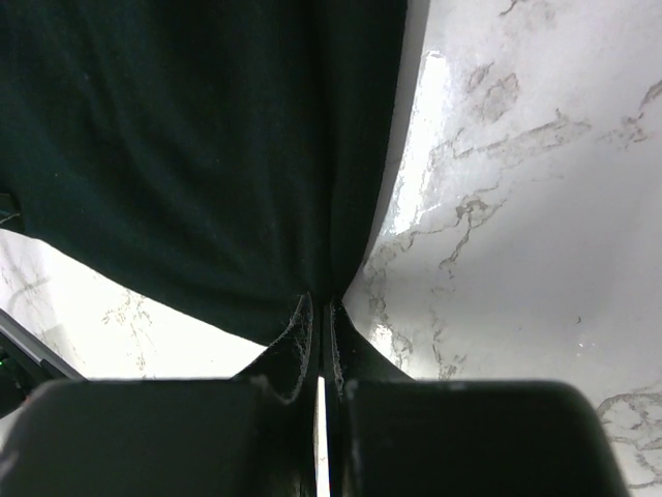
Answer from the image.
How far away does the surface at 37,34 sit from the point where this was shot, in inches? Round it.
7 inches

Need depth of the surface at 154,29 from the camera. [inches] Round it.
6 inches

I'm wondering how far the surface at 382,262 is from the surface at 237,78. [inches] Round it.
3 inches

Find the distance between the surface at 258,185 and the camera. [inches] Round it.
6 inches

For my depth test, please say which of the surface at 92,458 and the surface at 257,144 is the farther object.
The surface at 257,144

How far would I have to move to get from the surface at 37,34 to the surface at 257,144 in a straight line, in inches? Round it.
6 inches

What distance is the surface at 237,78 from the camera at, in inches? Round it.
5 inches

